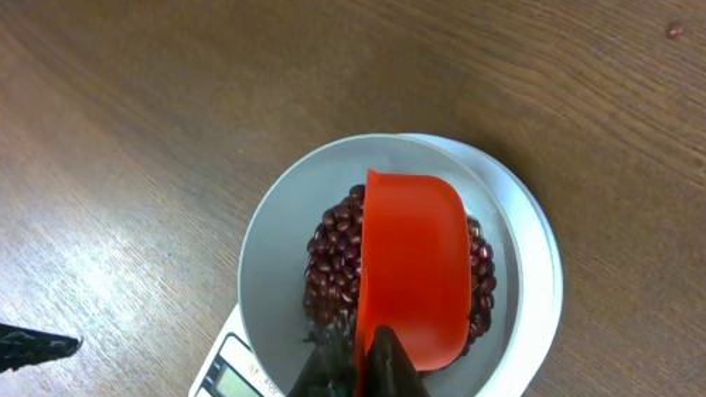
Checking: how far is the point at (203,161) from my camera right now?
~12.9 in
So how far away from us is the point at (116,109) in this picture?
~14.5 in
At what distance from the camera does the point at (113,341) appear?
~13.1 in
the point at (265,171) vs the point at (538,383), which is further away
The point at (265,171)
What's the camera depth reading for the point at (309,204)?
~8.9 in
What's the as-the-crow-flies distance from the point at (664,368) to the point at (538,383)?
~2.3 in
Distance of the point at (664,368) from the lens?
~8.4 in
